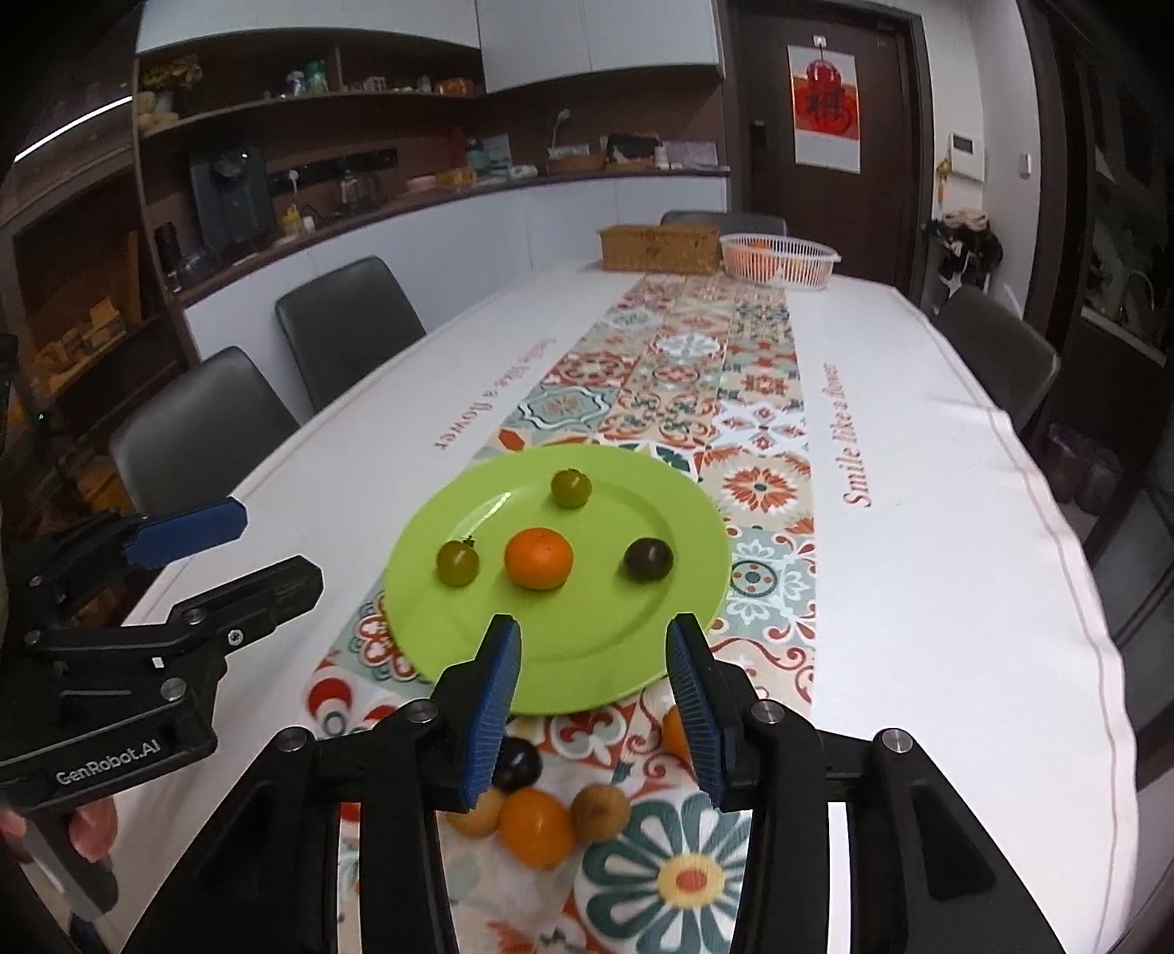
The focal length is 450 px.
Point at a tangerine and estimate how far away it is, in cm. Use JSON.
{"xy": [540, 558], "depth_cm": 25.9}
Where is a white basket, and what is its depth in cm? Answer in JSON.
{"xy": [768, 260], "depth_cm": 77.4}
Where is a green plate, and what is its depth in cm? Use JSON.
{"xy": [593, 637], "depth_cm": 24.7}
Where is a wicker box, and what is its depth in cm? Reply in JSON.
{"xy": [682, 249], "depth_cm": 84.1}
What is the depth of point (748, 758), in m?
0.068
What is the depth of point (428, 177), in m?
1.385
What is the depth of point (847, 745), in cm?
6.7
